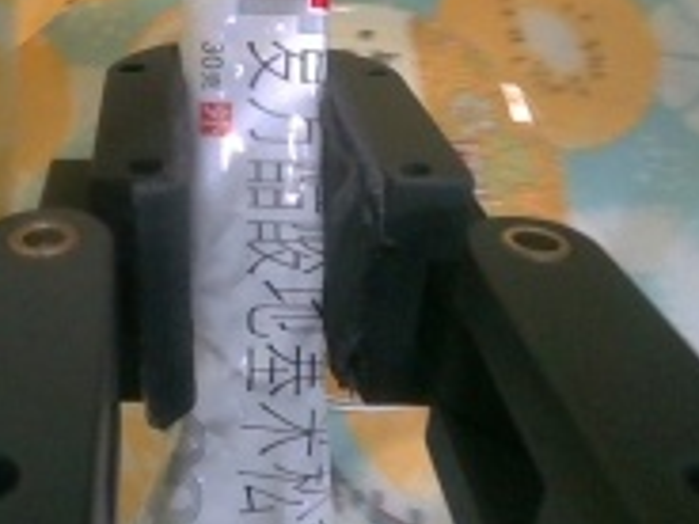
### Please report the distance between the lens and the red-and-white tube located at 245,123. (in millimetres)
92 mm

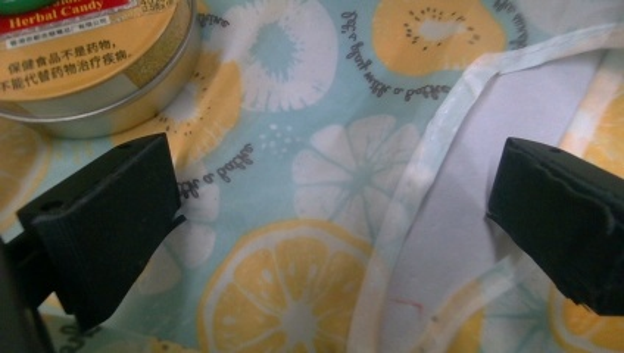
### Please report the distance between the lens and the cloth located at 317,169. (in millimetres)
97 mm

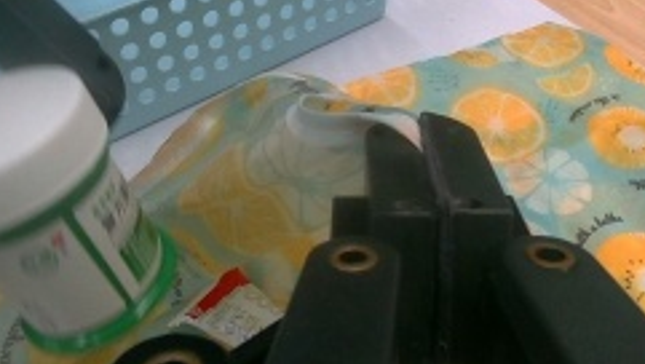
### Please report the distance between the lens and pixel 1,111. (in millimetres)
119 mm

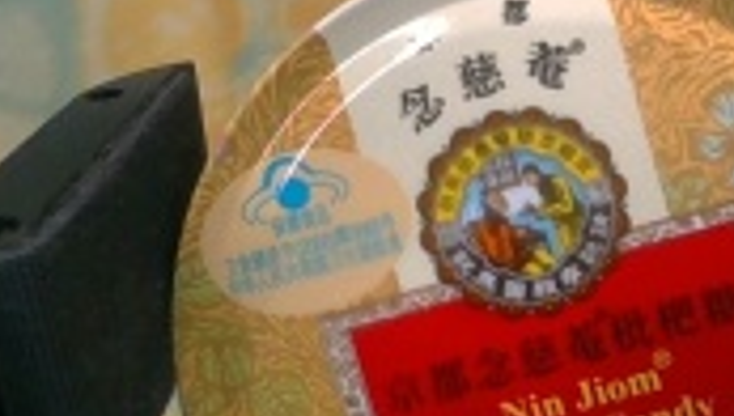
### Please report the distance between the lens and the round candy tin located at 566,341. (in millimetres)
74 mm

